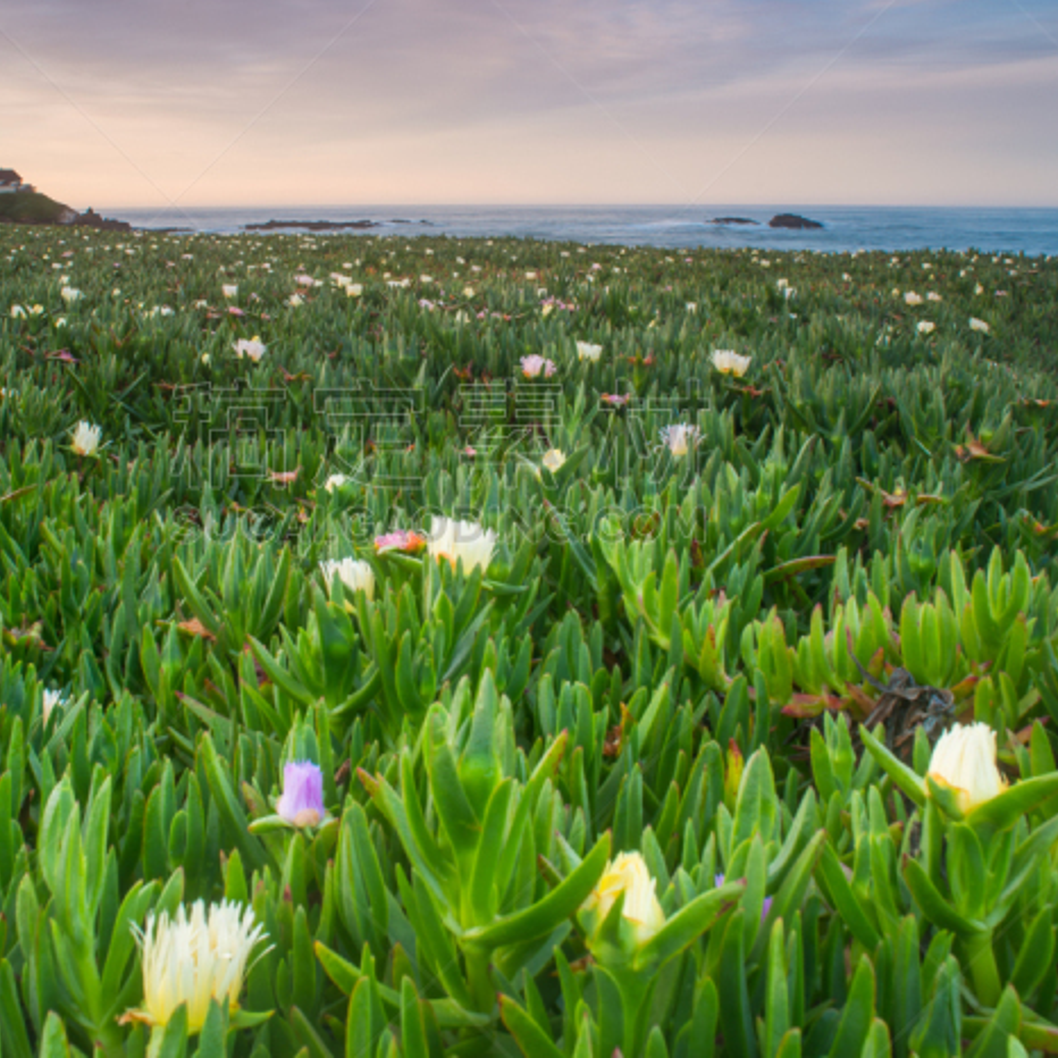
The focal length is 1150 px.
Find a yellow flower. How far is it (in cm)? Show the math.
Position in the image: (194, 961)
Edge pixels: (128, 1022), (246, 907)
Apparent size = sqrt((246 - 128)^2 + (1022 - 907)^2) = 165 px
Physical size ≈ 8.0 cm
Depth = focal length * physical size / apparent size = 1150 * 8.0 / 165 = 55.8 cm
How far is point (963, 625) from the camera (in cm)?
60.3
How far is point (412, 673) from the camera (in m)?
0.594
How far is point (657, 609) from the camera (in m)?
0.607
